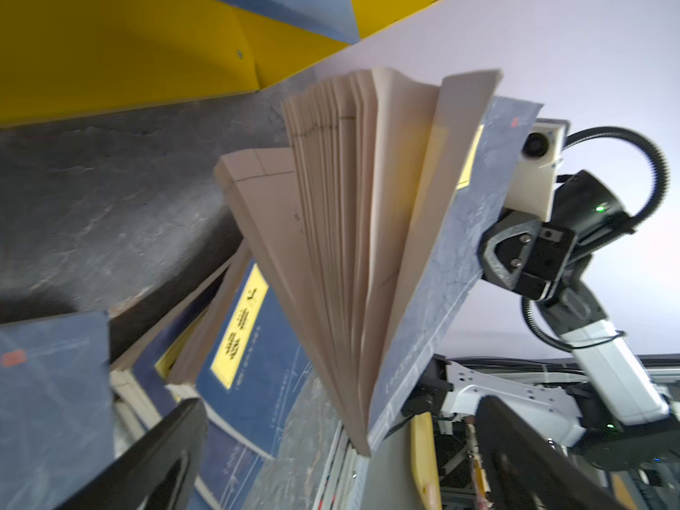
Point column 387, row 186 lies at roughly 9 centimeters from the camera.
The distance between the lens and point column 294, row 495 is 31 centimeters.
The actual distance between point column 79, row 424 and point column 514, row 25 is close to 74 centimeters.
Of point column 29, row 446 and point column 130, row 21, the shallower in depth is point column 29, row 446.
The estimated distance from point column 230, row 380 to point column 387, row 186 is 18 centimeters.
